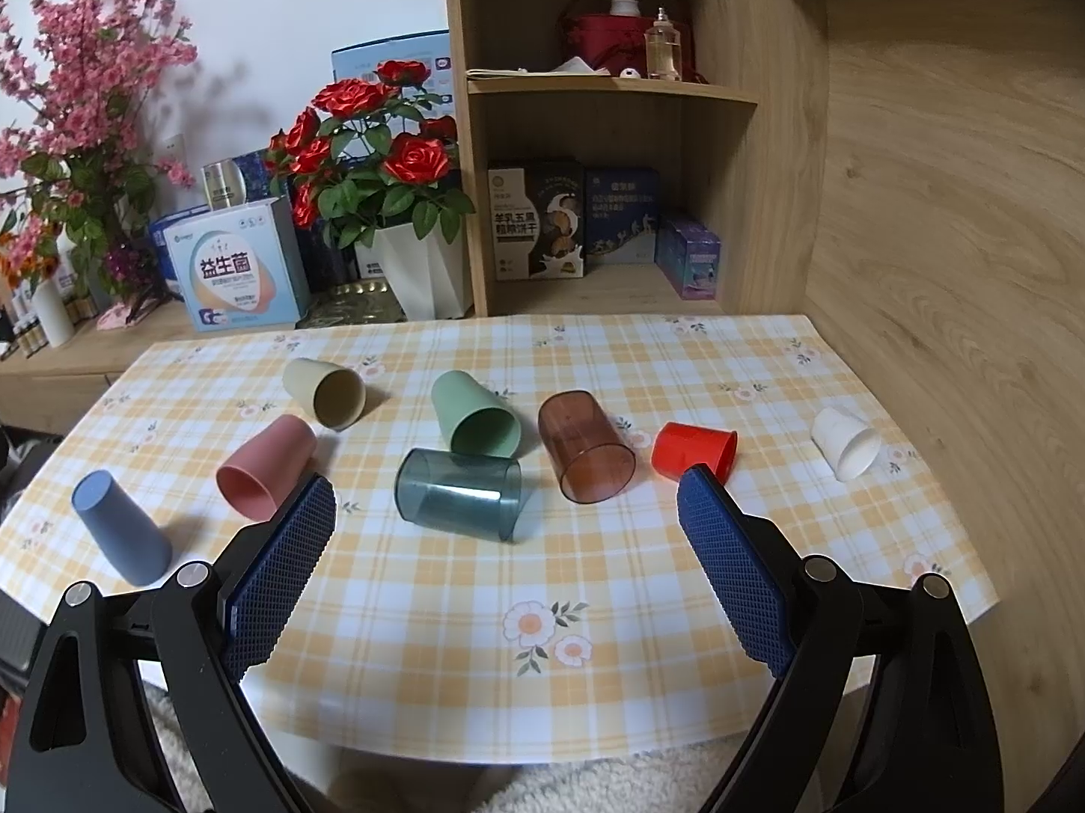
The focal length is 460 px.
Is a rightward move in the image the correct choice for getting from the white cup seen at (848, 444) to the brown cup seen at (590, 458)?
No.
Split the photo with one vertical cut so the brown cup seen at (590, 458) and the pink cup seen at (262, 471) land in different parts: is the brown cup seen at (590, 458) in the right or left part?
Right.
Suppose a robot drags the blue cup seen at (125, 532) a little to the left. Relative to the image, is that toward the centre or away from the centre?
Away from the centre.
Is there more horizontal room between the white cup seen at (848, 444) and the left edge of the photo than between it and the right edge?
Yes.
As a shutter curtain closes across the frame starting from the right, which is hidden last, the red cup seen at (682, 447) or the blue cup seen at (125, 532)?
The blue cup.
